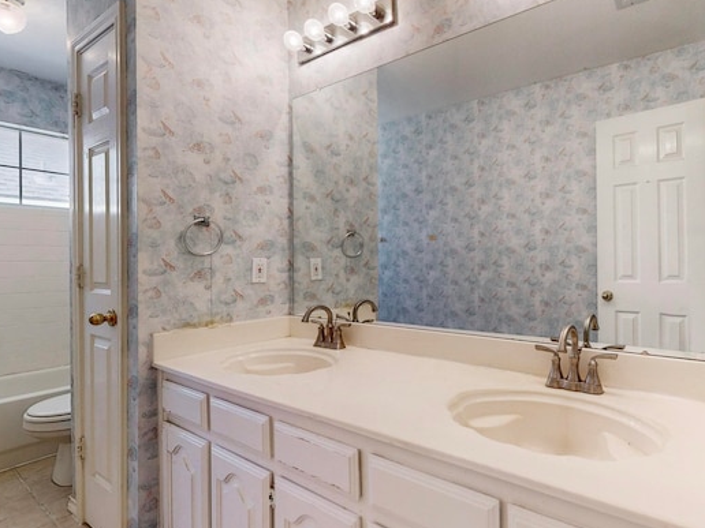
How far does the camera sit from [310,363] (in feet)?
5.83

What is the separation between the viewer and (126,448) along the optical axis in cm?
172

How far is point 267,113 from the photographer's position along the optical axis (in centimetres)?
204

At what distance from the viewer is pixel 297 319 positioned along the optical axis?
2.08 meters

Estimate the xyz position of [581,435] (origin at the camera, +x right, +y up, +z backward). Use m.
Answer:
(0.58, -0.43, -1.04)

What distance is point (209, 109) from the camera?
1.82m

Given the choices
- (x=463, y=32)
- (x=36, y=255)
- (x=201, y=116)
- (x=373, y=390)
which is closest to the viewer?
(x=373, y=390)

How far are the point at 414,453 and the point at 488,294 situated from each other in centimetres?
76

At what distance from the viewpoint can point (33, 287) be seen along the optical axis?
307 cm

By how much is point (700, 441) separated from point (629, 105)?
0.90m

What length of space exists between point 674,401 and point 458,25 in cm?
138

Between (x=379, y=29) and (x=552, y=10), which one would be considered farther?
(x=379, y=29)

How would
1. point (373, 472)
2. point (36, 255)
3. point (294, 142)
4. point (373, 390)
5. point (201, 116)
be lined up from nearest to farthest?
point (373, 472) < point (373, 390) < point (201, 116) < point (294, 142) < point (36, 255)

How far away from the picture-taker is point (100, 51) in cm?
182

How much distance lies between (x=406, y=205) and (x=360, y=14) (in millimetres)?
834

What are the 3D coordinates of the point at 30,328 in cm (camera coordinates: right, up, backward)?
(-220, -44, -306)

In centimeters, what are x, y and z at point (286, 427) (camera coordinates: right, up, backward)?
(-18, -44, -116)

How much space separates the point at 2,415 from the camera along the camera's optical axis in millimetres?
2500

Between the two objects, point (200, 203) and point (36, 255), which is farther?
point (36, 255)

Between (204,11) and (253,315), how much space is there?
1.31 meters

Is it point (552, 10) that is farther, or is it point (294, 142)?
point (294, 142)

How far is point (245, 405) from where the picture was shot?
129cm

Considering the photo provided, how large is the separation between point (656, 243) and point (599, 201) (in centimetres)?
20
